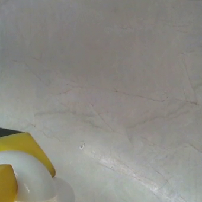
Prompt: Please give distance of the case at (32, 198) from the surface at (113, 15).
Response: 25.1 centimeters.

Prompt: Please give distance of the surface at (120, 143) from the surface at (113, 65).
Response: 9.9 centimeters.

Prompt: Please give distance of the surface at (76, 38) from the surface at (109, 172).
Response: 18.7 centimeters.

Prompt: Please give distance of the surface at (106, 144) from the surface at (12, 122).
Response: 17.4 centimeters.

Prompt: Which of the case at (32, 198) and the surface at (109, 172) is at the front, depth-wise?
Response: The case at (32, 198).

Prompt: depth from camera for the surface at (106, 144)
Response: 30.6 centimeters.

